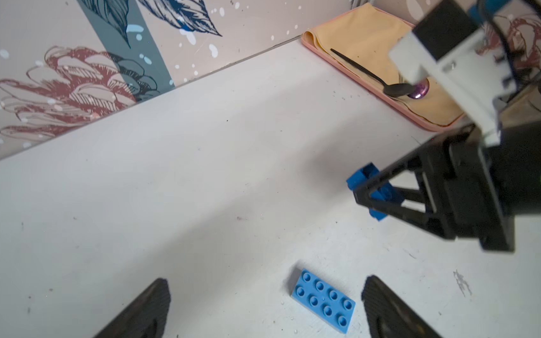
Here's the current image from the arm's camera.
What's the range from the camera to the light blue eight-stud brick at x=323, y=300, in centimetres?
23.7

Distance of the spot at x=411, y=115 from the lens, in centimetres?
39.2

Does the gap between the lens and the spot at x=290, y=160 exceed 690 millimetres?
No

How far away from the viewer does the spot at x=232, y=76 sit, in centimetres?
46.4

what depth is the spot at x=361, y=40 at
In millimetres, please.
520

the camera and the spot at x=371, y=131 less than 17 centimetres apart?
No

